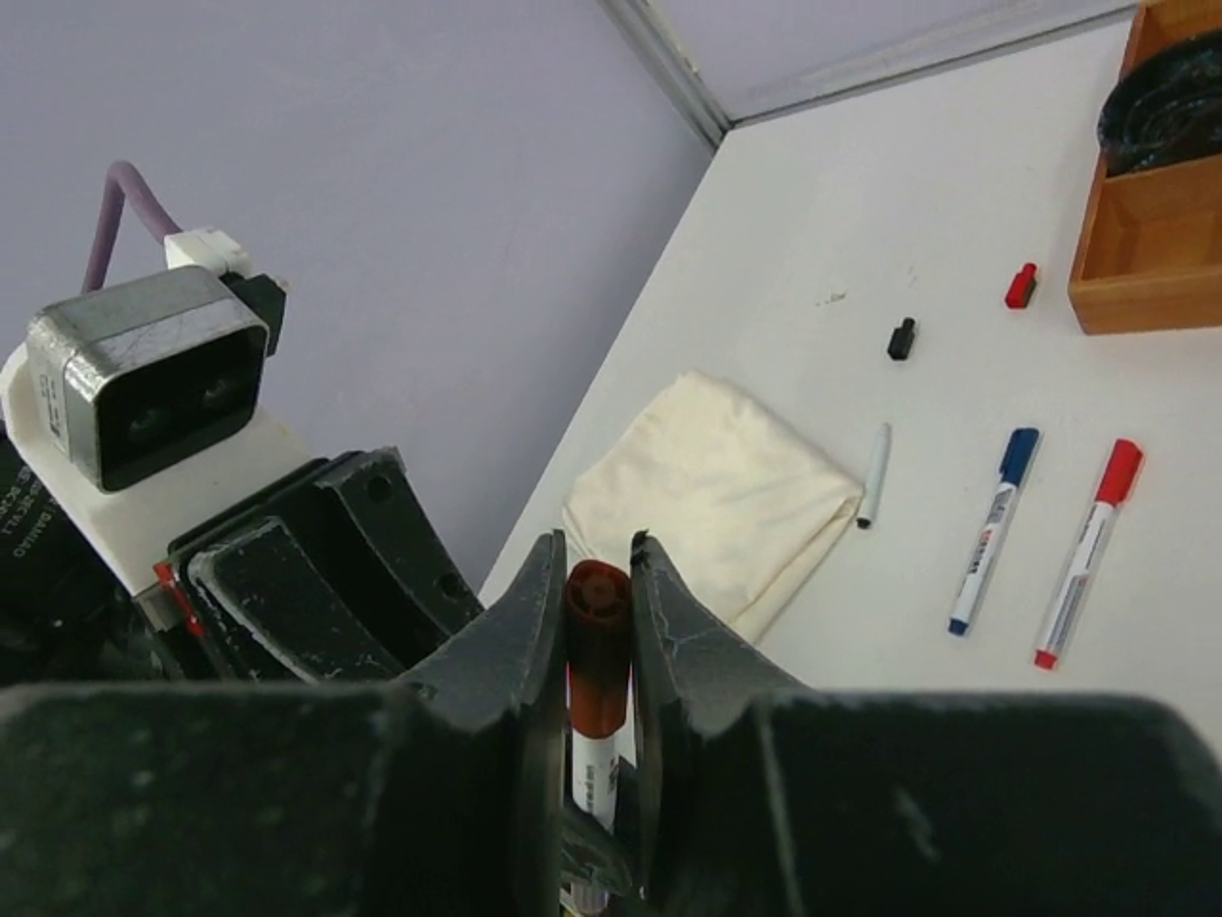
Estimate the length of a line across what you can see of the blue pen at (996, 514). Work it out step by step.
Actual size ≈ 13.9 cm
Edge pixels: (954, 634), (1028, 427)
Size in pixels = sqrt((1028 - 954)^2 + (634 - 427)^2) = 220 px
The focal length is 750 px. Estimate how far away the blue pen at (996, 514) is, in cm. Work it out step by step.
Distance from the camera = focal length * actual size / size in pixels = 750 * 13.9 / 220 = 47.4 cm
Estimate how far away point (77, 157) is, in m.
0.560
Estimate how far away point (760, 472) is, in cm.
58.1
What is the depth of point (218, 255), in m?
0.186
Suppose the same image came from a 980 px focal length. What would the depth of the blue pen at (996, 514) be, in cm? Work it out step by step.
Distance from the camera = focal length * actual size / size in pixels = 980 * 13.9 / 220 = 61.9 cm
